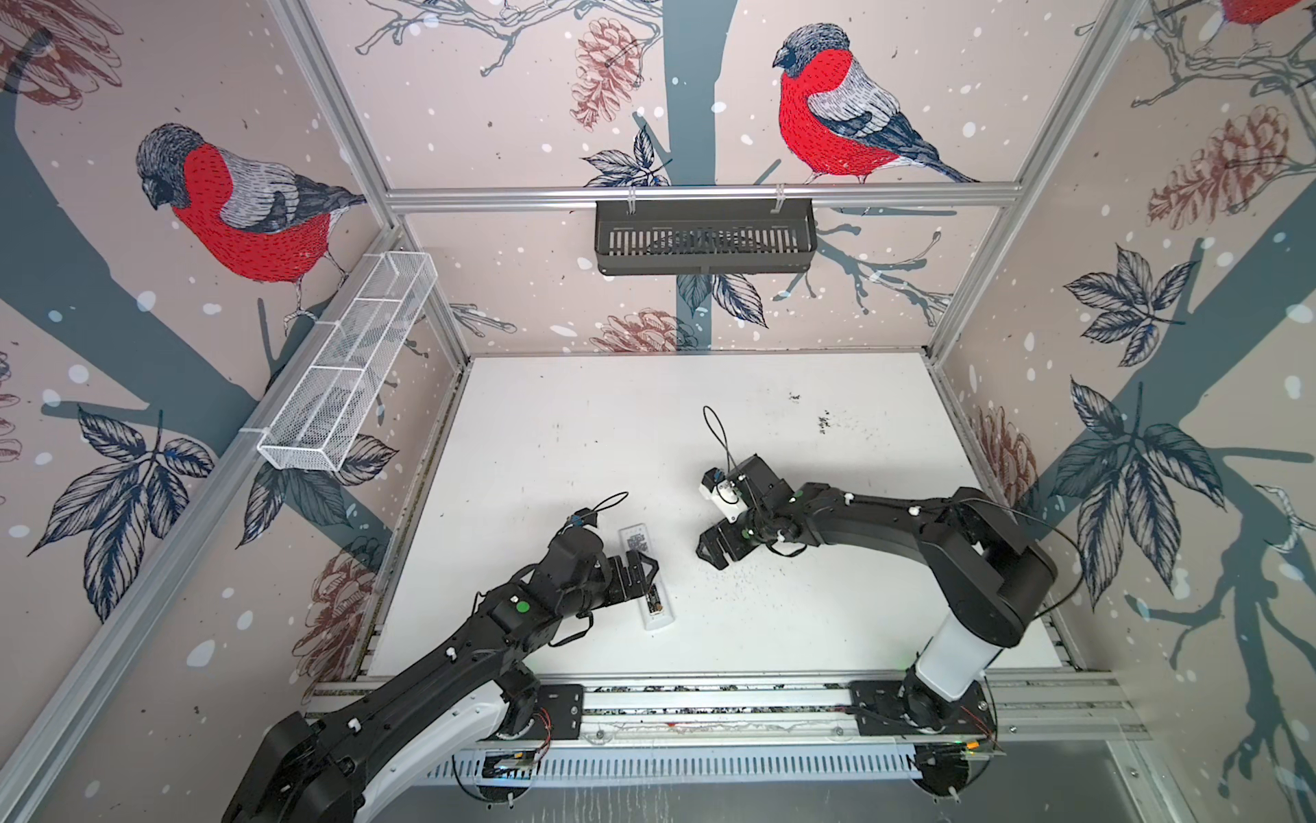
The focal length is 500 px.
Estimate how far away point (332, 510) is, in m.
0.835
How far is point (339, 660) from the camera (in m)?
0.840
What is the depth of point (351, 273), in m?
0.887
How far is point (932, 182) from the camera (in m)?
0.957
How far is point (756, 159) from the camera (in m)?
0.948
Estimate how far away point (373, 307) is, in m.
0.904
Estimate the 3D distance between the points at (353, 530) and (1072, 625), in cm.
126.6
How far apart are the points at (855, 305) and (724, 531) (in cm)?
68.3
